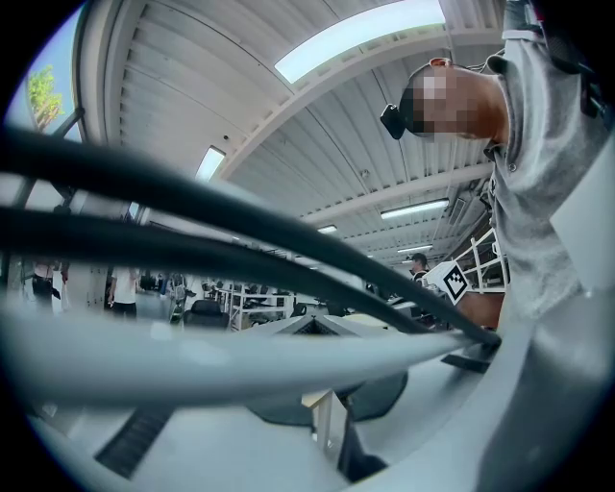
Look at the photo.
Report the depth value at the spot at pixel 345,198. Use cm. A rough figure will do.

From the lens, the spot at pixel 345,198 is about 268 centimeters away.

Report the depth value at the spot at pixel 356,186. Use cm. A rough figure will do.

From the lens, the spot at pixel 356,186 is about 234 centimeters away.

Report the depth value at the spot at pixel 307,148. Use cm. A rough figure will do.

From the lens, the spot at pixel 307,148 is about 166 centimeters away.

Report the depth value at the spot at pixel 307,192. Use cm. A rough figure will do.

From the lens, the spot at pixel 307,192 is about 254 centimeters away.

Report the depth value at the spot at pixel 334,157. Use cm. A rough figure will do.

From the lens, the spot at pixel 334,157 is about 177 centimeters away.

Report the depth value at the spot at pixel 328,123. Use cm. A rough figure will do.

From the lens, the spot at pixel 328,123 is about 132 centimeters away.

